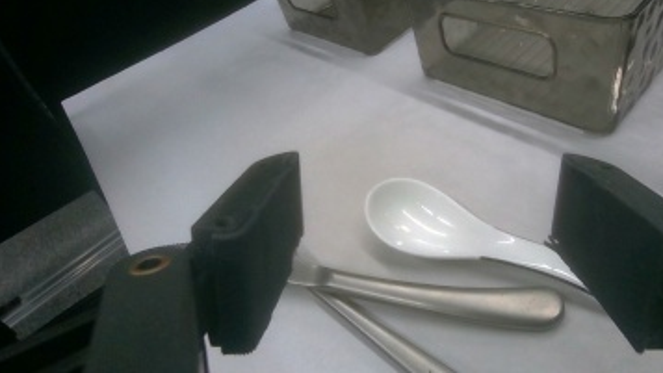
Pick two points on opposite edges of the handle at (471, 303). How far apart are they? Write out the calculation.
True size: about 10.2 cm
Edges: (336, 292), (562, 311)
Size in pixels = sqrt((562 - 336)^2 + (311 - 292)^2) = 227 px
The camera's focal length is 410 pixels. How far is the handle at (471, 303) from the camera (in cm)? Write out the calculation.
Distance = focal length * true size / size in pixels = 410 * 10.2 / 227 = 18.4 cm
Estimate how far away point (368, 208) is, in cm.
21.3
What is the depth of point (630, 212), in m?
0.075
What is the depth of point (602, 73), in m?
0.212
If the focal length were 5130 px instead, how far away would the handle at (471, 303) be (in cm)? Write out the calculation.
Distance = focal length * true size / size in pixels = 5130 * 10.2 / 227 = 230.5 cm
